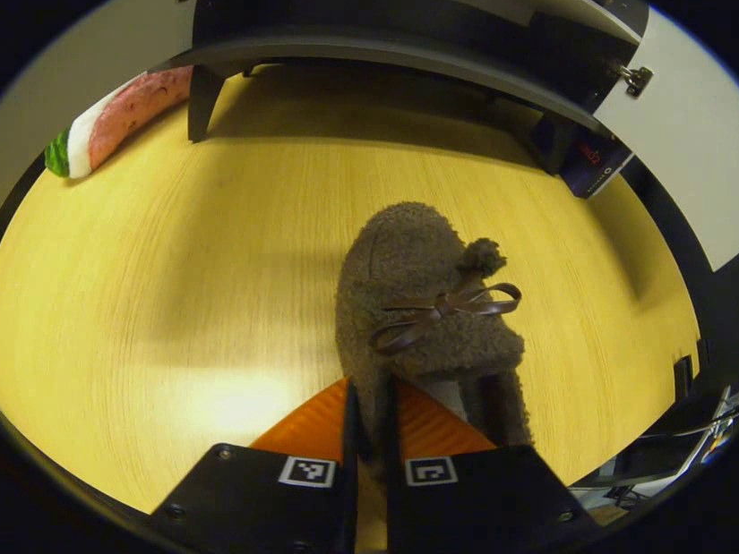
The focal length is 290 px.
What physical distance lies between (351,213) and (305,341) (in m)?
0.116

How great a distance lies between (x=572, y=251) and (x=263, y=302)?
0.299 meters

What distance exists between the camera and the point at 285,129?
258 millimetres

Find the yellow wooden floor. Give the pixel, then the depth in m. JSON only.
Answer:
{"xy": [158, 278], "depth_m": 0.162}

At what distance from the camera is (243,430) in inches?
5.22

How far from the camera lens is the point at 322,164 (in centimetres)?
23.9

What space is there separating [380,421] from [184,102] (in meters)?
0.459

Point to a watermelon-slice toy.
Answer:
[113, 122]

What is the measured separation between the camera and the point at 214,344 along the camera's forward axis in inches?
6.04

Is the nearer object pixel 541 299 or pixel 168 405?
pixel 168 405

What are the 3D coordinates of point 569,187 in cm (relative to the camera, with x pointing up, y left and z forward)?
(14.0, -28.2, 31.4)

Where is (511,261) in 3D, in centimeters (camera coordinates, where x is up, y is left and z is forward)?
(1.4, -12.3, 22.5)

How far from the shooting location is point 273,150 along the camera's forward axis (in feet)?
0.783

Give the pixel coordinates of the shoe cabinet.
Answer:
[390,19]

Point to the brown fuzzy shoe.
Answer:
[426, 313]

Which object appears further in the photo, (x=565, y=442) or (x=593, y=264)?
(x=593, y=264)

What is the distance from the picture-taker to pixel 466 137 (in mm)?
313

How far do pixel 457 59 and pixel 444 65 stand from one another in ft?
0.118

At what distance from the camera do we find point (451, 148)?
11.49 inches

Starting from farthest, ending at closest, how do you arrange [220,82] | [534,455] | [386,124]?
[386,124] > [220,82] > [534,455]

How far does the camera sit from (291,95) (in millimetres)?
300

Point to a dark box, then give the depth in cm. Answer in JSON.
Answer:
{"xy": [592, 162], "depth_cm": 26.6}
